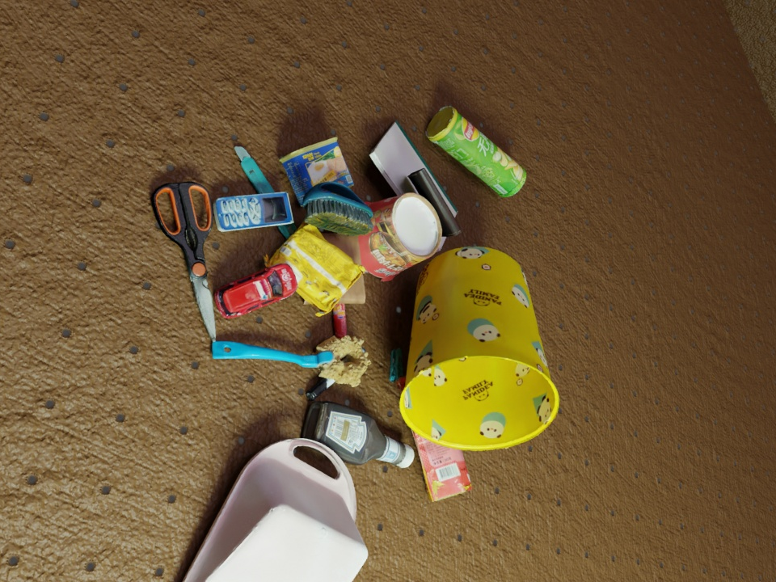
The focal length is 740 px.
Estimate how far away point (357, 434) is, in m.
1.11
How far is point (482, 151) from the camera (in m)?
1.38
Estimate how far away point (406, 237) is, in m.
1.16
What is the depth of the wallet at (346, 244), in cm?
115.7
